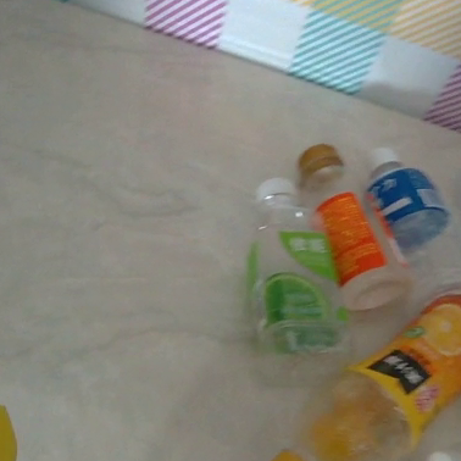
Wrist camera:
Question: So if I just push forward from here, do I pass within 5 centimetres of the green-labelled bottle located at column 293, row 277? Return a boolean.
Answer: False

Question: Ignoring left-right and up-down, how far ahead of the fingers along the tool axis is the green-labelled bottle located at column 293, row 277?
Answer: 21.4 centimetres ahead.

